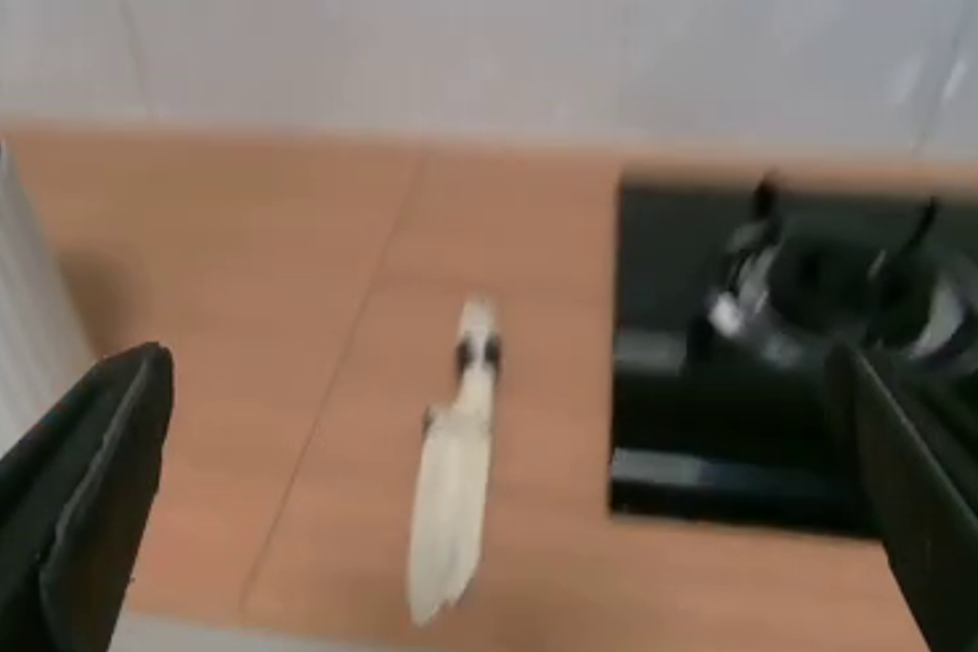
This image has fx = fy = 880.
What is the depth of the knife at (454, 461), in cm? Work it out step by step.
Real span ≈ 4.2 cm
Edges: (419, 458), (487, 465)
Apparent span = √((487 − 419)² + (465 − 458)²) = 68 px
Distance from the camera = focal length × real span / apparent span = 880 × 4.2 / 68 = 54.4 cm
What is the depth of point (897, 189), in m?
0.81
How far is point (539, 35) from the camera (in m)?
0.86
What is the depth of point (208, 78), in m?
0.94
